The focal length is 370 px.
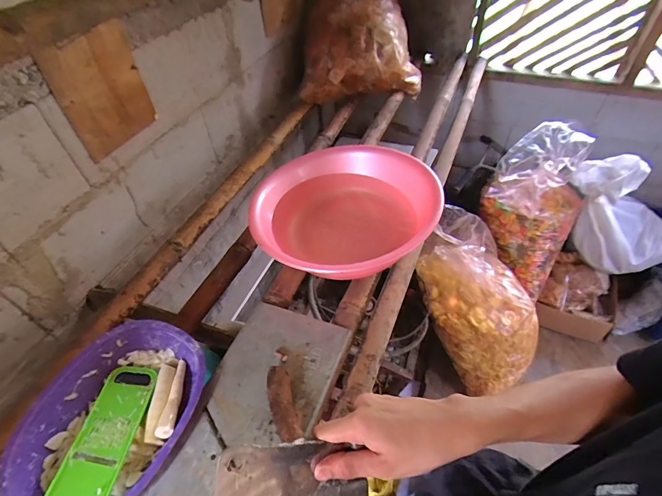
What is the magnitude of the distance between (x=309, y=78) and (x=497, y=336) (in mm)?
1125

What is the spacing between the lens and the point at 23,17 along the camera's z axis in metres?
0.562

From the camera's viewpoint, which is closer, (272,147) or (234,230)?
(272,147)

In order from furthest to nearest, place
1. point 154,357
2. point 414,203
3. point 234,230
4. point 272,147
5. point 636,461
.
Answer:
point 234,230 → point 272,147 → point 414,203 → point 154,357 → point 636,461

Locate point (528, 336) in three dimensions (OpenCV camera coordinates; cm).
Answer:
(70.3, 31.4, 132.0)

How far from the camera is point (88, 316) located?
87.4 centimetres

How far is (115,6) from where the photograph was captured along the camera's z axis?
27.26 inches

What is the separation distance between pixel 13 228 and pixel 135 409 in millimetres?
398

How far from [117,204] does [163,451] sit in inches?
22.20

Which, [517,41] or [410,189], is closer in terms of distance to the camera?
[410,189]

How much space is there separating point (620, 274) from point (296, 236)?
154.4cm

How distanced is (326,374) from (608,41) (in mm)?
1648

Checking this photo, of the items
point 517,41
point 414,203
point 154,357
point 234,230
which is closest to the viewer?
point 154,357

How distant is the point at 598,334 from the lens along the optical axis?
156.5 cm

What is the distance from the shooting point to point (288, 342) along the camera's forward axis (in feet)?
2.306

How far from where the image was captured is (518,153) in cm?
138.4

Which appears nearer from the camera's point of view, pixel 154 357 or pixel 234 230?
pixel 154 357

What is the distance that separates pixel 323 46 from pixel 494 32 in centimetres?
73.0

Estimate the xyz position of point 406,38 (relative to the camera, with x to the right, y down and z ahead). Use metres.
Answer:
(0.270, -0.753, 1.330)

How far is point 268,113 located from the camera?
135.4 centimetres

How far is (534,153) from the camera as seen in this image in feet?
4.520

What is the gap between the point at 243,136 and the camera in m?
1.249

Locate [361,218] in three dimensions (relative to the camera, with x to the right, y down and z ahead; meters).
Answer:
(0.074, -0.072, 0.912)
